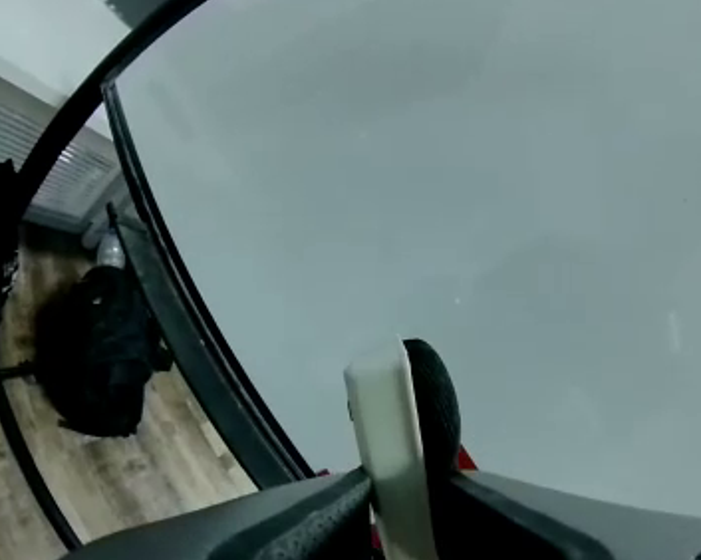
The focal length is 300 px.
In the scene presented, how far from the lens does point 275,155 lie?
20.5cm

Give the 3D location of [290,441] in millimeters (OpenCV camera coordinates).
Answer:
(-42, 103, 179)

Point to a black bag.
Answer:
(102, 356)

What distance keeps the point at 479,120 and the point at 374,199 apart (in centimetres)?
8.9

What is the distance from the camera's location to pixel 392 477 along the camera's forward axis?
0.260 ft

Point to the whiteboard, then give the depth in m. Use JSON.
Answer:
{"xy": [529, 175], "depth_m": 0.167}

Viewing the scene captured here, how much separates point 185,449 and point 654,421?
3.818ft

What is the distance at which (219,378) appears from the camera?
0.182m

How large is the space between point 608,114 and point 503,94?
8.1 centimetres

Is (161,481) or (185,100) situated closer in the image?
(185,100)

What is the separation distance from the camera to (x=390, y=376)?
0.274ft

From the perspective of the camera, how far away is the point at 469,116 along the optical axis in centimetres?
18.0

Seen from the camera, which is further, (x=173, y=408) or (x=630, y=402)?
(x=173, y=408)

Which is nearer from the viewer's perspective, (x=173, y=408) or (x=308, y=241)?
(x=308, y=241)

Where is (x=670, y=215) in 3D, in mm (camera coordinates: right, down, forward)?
(219, -56, 141)

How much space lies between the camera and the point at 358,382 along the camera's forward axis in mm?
84

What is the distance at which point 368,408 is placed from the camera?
3.30 inches

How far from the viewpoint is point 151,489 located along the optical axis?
0.674m

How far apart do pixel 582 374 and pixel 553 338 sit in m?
0.032

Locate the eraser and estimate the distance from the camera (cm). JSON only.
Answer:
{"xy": [406, 453], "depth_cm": 8.0}
